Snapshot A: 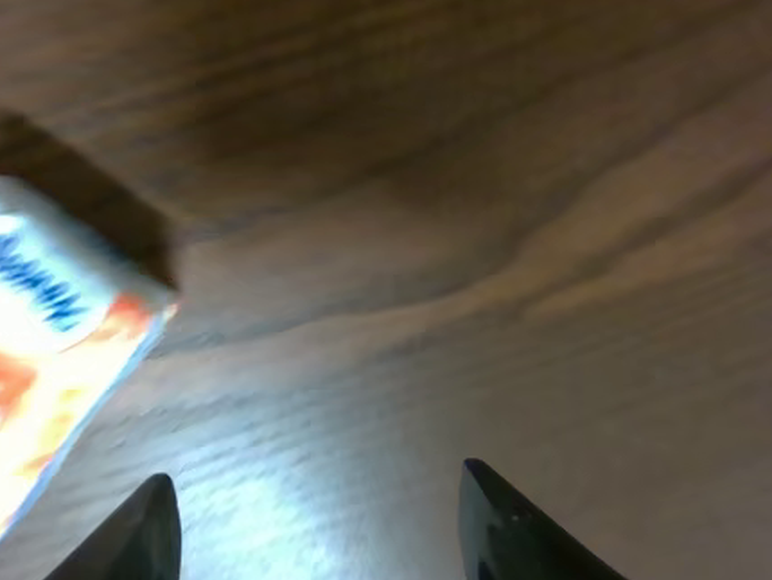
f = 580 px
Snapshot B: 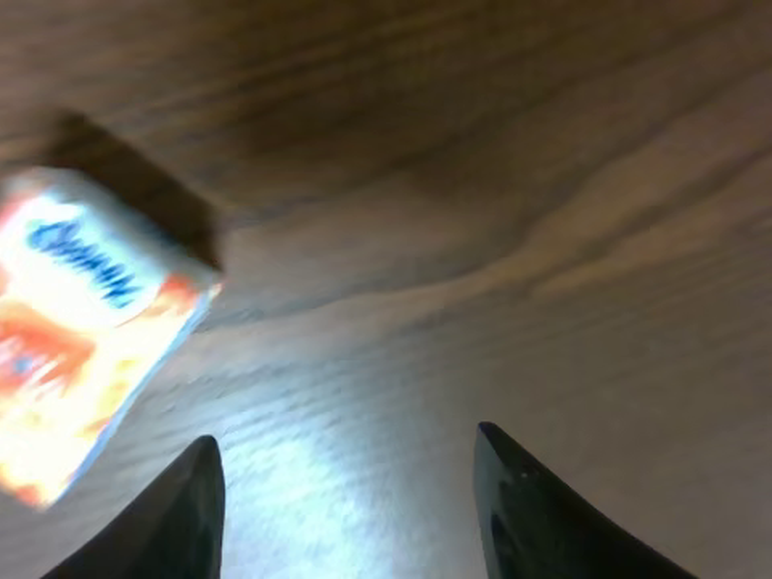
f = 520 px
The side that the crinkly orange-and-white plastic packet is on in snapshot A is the left.
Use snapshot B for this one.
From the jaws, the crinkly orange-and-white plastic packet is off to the left as seen in the photo.
